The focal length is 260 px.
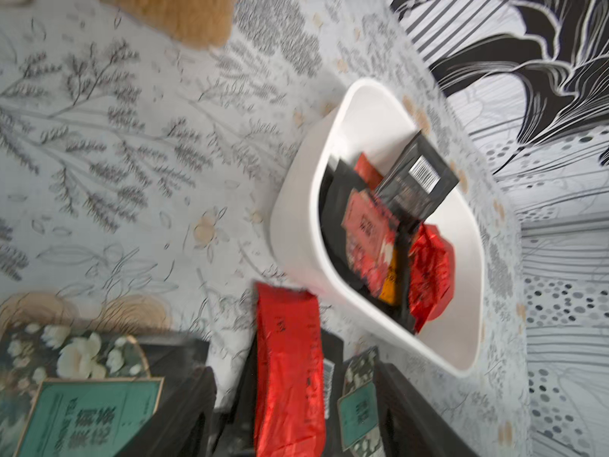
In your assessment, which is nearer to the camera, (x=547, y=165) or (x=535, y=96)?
(x=535, y=96)

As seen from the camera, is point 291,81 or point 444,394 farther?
point 444,394

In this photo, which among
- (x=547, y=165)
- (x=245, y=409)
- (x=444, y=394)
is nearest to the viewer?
(x=245, y=409)

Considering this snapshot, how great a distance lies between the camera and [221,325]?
0.535ft

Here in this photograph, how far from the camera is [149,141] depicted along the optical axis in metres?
0.150

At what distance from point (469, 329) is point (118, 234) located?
1.025ft

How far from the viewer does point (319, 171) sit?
146 mm

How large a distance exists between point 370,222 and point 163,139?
0.162m

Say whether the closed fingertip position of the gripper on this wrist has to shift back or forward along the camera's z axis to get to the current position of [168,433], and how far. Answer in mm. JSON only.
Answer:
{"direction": "back", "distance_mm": 34}

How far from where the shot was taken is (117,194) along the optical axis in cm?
13.5

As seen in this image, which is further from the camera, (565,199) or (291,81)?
(565,199)

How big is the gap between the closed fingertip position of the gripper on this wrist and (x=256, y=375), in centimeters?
8.7

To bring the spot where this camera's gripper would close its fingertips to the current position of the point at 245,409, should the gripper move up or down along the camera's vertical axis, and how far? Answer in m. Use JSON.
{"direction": "down", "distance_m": 0.055}

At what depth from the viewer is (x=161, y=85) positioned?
158mm

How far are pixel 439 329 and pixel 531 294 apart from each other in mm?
586

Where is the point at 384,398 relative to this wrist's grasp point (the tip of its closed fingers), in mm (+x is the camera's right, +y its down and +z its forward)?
(30, -2, -15)

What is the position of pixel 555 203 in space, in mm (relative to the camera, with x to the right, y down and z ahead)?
(599, -56, 654)

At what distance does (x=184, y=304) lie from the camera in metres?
0.150

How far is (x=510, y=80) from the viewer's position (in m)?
0.445

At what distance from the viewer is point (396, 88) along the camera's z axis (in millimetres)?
362

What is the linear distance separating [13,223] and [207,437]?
4.79 inches

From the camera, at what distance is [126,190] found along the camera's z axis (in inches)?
5.45

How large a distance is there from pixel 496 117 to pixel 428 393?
0.472 meters

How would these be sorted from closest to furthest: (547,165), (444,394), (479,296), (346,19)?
(479,296) → (346,19) → (444,394) → (547,165)

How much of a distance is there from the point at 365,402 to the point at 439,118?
41.6 centimetres

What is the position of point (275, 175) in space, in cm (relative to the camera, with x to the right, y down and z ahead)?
(-2.4, -4.0, 20.8)

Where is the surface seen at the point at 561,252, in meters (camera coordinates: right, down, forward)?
(0.636, 0.056, 0.679)
